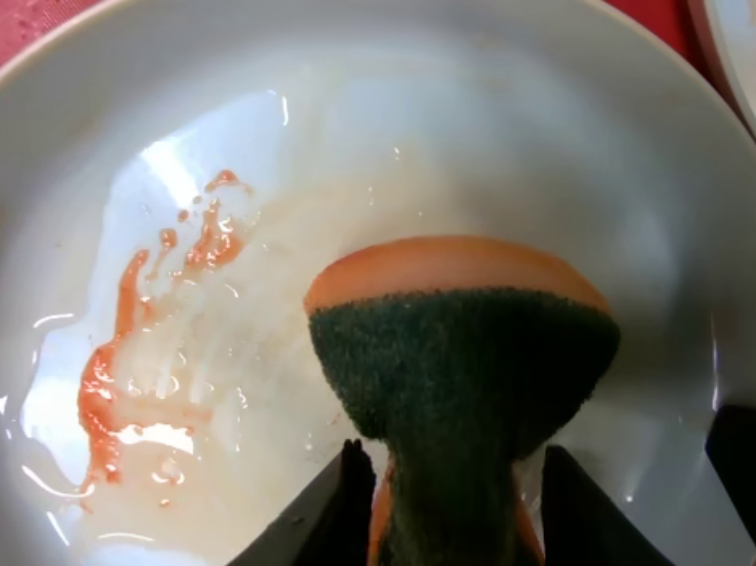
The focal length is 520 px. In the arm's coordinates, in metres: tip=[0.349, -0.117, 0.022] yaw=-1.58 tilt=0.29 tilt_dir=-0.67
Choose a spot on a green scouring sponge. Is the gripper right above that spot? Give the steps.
Green scouring sponge: at (464, 328)
Going straight down, the gripper lands at: (450, 475)
Offset right in the image ≈ 0.002 m
Offset up in the image ≈ 0.029 m
Image right, in the arm's axes = (cos(yaw), sin(yaw)) = (cos(-1.58), sin(-1.58)) = (-0.009, -1.000)
Image up, in the arm's axes = (-sin(yaw), cos(yaw)) = (1.000, -0.009)
Move = offset right * image right + offset up * image up = 0.002 * (-0.009, -1.000) + 0.029 * (1.000, -0.009) = (0.029, -0.002) m
Target = tip + move = (0.349, -0.117) + (0.029, -0.002) = (0.378, -0.119) m
Length of the move = sqrt(0.029^2 + (-0.002)^2) = 0.029 m
Lined up (within 0.02 m)? 0.029 >= 0.02, so no
